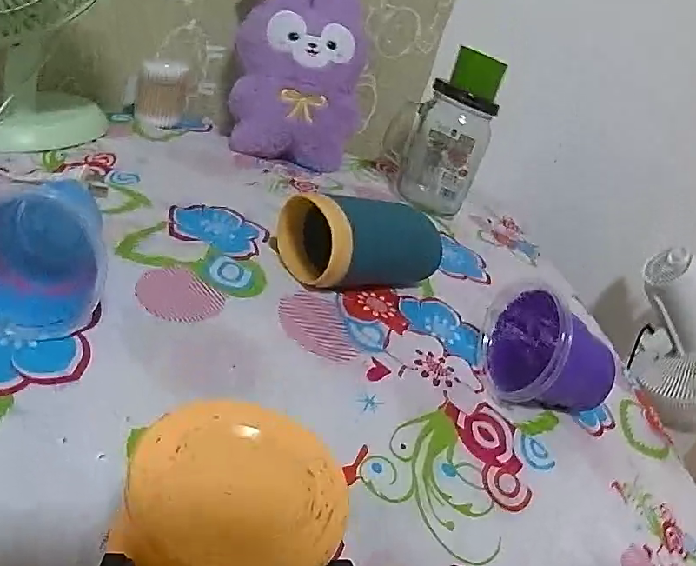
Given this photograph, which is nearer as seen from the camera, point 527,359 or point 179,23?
point 527,359

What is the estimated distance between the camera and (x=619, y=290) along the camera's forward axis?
887mm

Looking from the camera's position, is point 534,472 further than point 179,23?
No

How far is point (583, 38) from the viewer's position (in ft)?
2.094

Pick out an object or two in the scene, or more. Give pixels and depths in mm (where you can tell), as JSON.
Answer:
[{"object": "purple cup", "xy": [548, 355]}, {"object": "teal cup", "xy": [357, 242], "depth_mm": 334}, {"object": "orange cup", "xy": [231, 529], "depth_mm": 99}, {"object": "blue cup", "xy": [36, 259], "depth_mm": 268}]

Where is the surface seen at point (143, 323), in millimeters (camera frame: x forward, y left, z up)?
(266, 106, -19)

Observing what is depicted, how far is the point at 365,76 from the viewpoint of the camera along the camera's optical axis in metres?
0.626

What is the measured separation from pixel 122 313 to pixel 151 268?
0.051 meters

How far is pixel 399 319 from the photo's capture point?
1.181ft

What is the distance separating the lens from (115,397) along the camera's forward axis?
217mm

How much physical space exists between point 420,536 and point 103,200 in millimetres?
318

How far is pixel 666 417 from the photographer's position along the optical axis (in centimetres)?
72.0

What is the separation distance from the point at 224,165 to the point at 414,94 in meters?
0.281

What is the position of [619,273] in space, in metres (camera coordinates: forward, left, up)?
(0.865, -0.481, 0.047)

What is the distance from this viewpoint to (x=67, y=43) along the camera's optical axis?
1.705 ft

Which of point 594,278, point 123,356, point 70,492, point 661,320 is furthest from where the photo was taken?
point 594,278

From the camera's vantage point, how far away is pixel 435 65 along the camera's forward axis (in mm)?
634

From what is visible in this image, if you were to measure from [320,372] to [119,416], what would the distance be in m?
0.110
